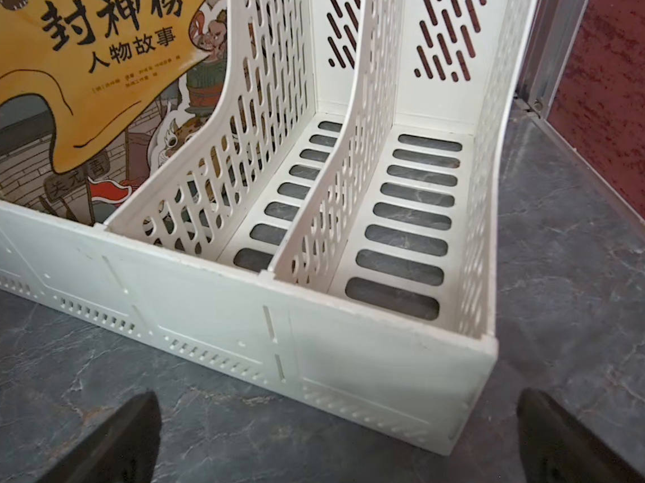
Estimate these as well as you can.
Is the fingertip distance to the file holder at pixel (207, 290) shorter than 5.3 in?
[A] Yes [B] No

A

